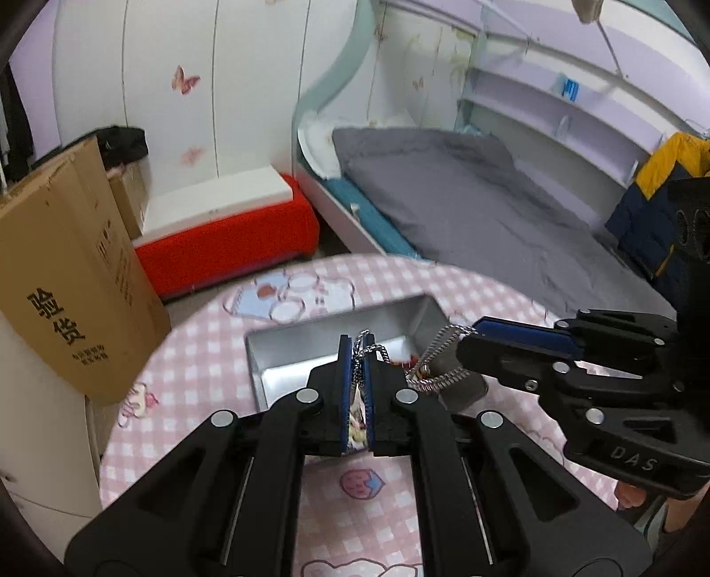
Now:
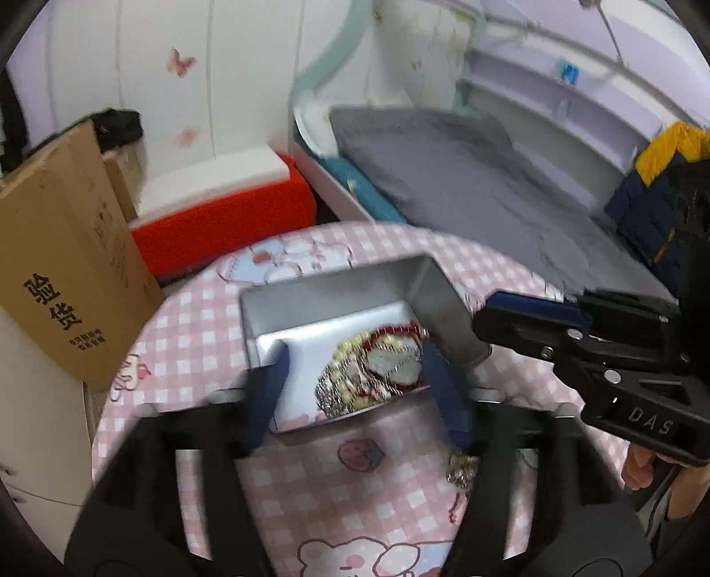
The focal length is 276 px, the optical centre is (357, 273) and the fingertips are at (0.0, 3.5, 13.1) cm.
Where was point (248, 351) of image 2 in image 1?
[254, 385]
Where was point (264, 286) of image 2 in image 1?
[268, 322]
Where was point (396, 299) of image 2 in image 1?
[398, 334]
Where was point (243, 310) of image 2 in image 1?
[249, 351]
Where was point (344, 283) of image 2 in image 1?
[346, 319]
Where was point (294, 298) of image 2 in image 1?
[298, 335]
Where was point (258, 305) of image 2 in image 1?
[263, 344]
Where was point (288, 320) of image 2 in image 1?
[293, 355]
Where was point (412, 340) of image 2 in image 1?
[413, 375]
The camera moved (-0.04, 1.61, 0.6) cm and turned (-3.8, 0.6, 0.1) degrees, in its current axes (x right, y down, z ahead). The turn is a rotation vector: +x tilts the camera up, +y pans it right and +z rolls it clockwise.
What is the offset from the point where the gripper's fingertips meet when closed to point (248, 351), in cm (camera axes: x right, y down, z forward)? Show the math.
In image 1: (254, 385)
Lens distortion: too large to triangulate
Depth ≈ 13.8 cm
Right of the camera ≈ -5.9 cm
Down from the camera ≈ 4.3 cm
From the fingertips = (right, down, depth) − fingertips = (-5.9, 4.3, 13.8) − (0.0, 3.5, 13.1) = (-5.9, 0.8, 0.7) cm
Would closing now pinch that exact spot? no
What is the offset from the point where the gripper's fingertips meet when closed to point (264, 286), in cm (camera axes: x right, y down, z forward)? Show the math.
In image 1: (268, 322)
Lens distortion: too large to triangulate
Depth ≈ 16.7 cm
Right of the camera ≈ -5.8 cm
Down from the camera ≈ 0.8 cm
From the fingertips = (right, down, depth) − fingertips = (-5.8, 0.8, 16.7) − (0.0, 3.5, 13.1) = (-5.8, -2.7, 3.6) cm
Would closing now pinch that exact spot? no
